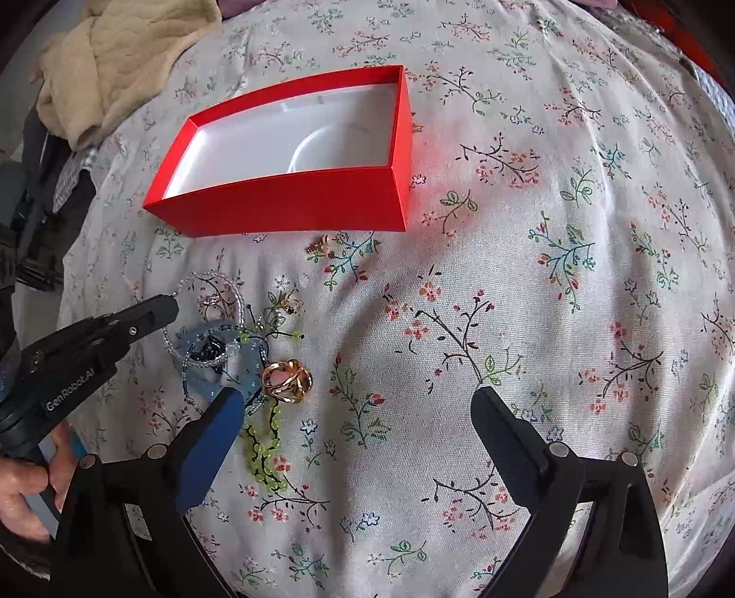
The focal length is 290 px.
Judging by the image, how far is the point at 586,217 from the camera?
132 millimetres

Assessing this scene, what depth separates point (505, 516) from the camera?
0.345ft

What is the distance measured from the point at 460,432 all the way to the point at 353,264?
0.352 ft

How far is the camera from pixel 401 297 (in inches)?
5.88

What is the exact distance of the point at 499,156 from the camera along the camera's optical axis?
15.8 cm

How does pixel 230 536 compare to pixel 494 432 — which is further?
pixel 230 536

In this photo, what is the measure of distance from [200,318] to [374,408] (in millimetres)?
139

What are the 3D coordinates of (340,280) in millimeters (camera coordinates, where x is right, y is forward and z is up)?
(-15, 164, 11)

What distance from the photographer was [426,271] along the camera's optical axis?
149mm

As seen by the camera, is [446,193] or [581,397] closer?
[581,397]

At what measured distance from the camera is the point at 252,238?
185 mm

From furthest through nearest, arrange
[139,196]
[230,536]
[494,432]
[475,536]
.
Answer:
[139,196] → [230,536] → [475,536] → [494,432]

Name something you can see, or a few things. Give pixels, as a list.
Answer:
- beige blanket [121,55]
- green bead strand [266,448]

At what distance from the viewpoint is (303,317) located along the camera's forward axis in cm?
16.4

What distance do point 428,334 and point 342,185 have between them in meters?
0.084

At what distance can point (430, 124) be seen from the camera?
17.7cm

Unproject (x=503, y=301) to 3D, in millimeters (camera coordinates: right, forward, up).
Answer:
(70, 137, -1)

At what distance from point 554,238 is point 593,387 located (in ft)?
0.279
